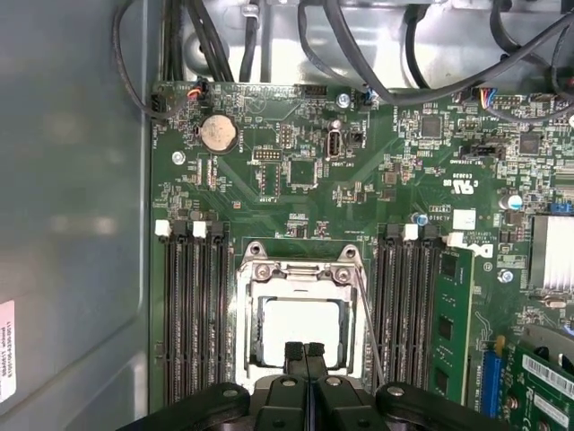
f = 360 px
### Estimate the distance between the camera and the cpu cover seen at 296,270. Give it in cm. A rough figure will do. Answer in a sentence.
The cpu cover seen at 296,270 sits about 20 centimetres away.

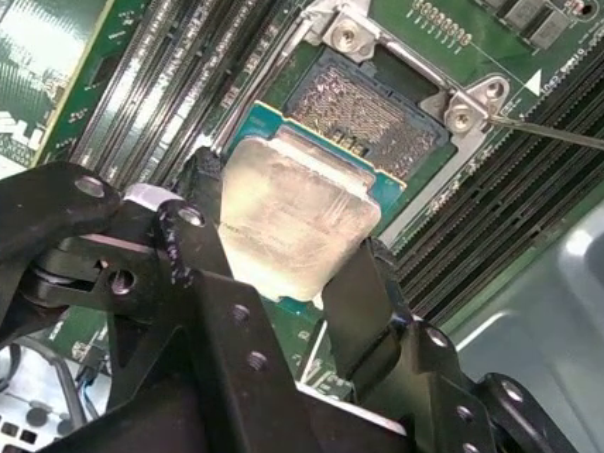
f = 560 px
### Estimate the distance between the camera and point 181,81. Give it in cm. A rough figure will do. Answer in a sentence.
Point 181,81 sits about 18 centimetres away.

